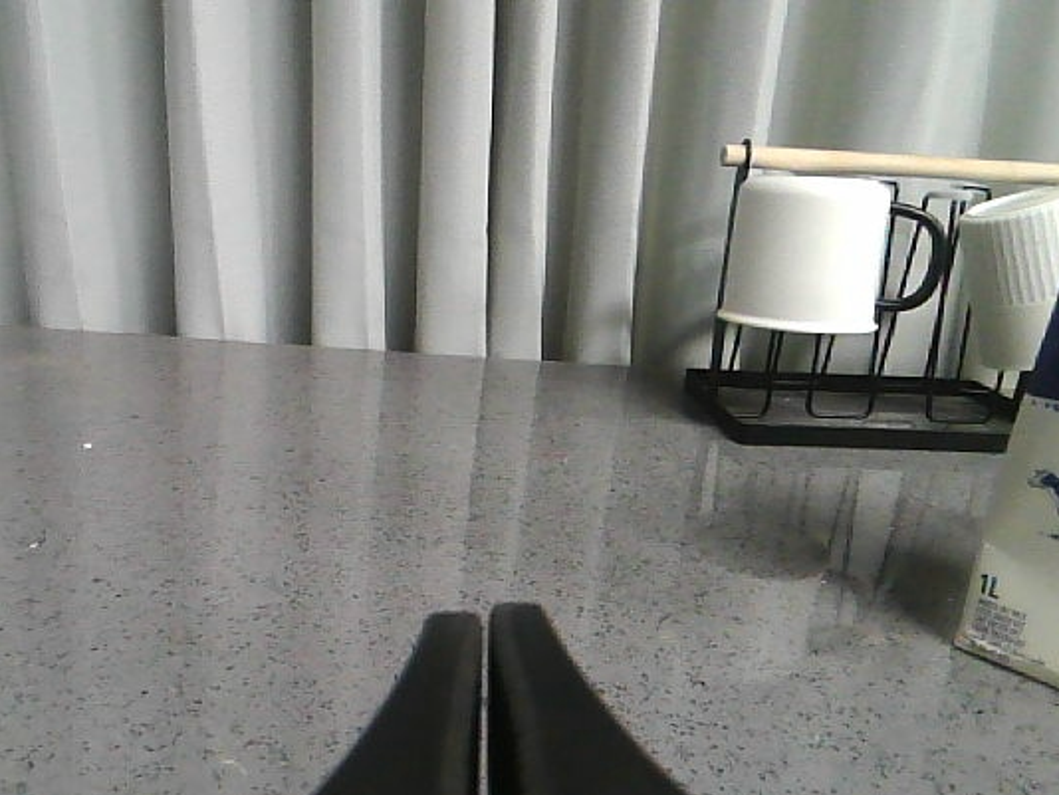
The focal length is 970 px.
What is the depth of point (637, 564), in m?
0.44
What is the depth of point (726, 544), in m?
0.47
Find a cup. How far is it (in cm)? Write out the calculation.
Pixel: (1016, 236)
Endpoints: (1023, 193), (1023, 369)
Apparent size = 369 − 193 = 176 px
True size ≈ 10.9 cm
Distance from the camera = focal length × true size ÷ apparent size = 970 × 10.9 ÷ 176 = 60.1 cm
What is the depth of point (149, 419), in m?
0.58
